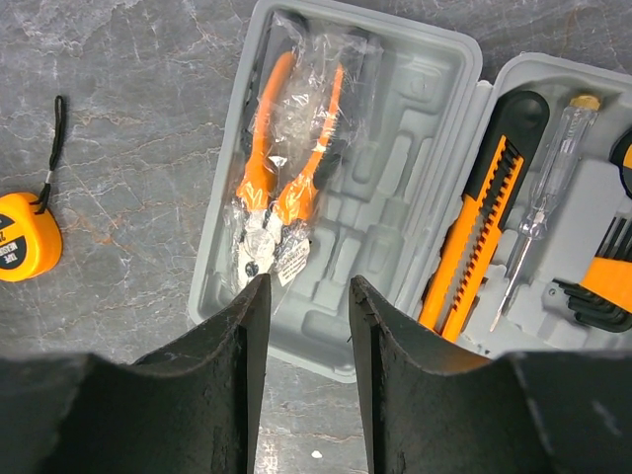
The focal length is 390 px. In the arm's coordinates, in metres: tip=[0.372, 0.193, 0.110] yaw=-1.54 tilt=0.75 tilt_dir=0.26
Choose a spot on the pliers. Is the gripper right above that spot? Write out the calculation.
Pliers: at (271, 219)
Where the gripper would land: (337, 247)
Error right in the image ~ -0.038 m
Error up in the image ~ 0.016 m
Image right, in the arm's axes = (cos(yaw), sin(yaw)) = (cos(-1.54), sin(-1.54)) = (0.031, -1.000)
Image up, in the arm's axes = (-sin(yaw), cos(yaw)) = (1.000, 0.031)
Move = error right * image right + error up * image up = -0.038 * (0.031, -1.000) + 0.016 * (1.000, 0.031) = (0.015, 0.038) m
New position = tip + move = (0.372, 0.193) + (0.015, 0.038) = (0.387, 0.231) m
Length of the move = sqrt(0.015**2 + 0.038**2) = 0.041 m
Lined up (within 0.02 m)? 0.041 >= 0.02, so no
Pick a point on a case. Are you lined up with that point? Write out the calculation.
Case: at (393, 199)
Where the gripper would land: (337, 247)
Error right in the image ~ 0.031 m
Error up in the image ~ 0.027 m
Image right, in the arm's axes = (cos(yaw), sin(yaw)) = (cos(-1.54), sin(-1.54)) = (0.031, -1.000)
Image up, in the arm's axes = (-sin(yaw), cos(yaw)) = (1.000, 0.031)
Move = error right * image right + error up * image up = 0.031 * (0.031, -1.000) + 0.027 * (1.000, 0.031) = (0.028, -0.030) m
New position = tip + move = (0.372, 0.193) + (0.028, -0.030) = (0.400, 0.163) m
Length of the move = sqrt(0.028**2 + (-0.030)**2) = 0.041 m
Lined up (within 0.02 m)? 0.041 >= 0.02, so no
